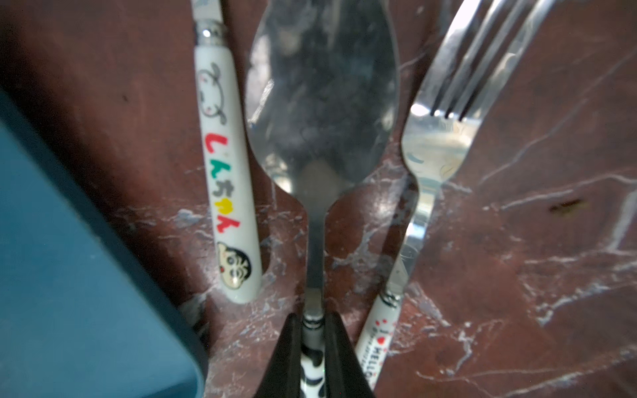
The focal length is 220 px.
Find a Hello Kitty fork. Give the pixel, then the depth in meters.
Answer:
(434, 154), 0.075 meters

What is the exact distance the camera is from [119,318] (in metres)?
0.097

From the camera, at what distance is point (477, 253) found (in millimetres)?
91

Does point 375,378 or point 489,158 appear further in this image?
point 375,378

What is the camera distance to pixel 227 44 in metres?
0.063

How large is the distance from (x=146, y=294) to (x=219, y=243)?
35 mm

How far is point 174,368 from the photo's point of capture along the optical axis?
0.109m

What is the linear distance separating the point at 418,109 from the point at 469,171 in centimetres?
3.0

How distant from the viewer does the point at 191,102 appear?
2.87 inches

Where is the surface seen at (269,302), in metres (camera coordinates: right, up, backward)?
(-0.020, -0.044, -0.100)

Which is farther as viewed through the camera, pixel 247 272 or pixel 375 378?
pixel 375 378

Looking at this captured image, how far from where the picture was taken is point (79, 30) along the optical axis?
0.066 meters

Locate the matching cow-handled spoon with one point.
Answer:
[324,97]

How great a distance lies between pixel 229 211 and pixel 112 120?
49 mm

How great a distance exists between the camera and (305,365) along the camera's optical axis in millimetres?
86

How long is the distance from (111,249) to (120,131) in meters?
0.037

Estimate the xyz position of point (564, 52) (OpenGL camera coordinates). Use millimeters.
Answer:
(76, 40, -67)

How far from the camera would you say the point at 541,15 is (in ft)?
0.208

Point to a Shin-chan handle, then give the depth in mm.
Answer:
(228, 172), 69 mm
